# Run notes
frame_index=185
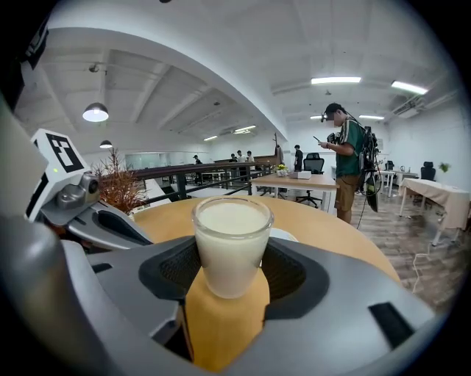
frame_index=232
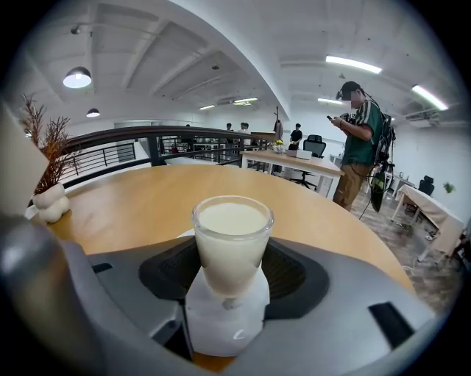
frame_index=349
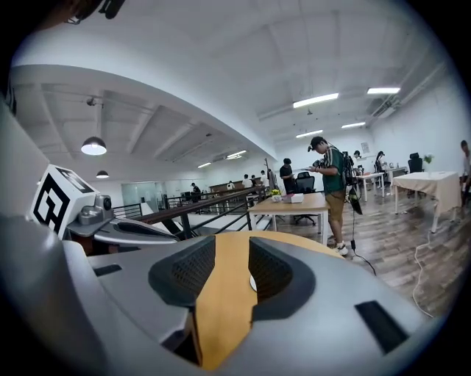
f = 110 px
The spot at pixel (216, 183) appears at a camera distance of 690 cm.
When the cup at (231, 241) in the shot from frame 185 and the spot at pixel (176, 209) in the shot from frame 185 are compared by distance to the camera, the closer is the cup at (231, 241) in the shot from frame 185.
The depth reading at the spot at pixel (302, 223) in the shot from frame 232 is 18 cm.
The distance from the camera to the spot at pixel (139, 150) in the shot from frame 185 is 492 cm.
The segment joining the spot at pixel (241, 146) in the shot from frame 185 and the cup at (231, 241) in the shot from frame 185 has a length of 722 cm.
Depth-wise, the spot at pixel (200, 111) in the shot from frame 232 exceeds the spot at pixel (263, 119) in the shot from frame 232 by 98 cm.
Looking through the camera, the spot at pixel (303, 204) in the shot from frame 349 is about 121 cm away.
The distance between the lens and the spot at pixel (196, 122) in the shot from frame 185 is 532 cm.
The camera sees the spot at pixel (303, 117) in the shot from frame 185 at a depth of 462 cm.
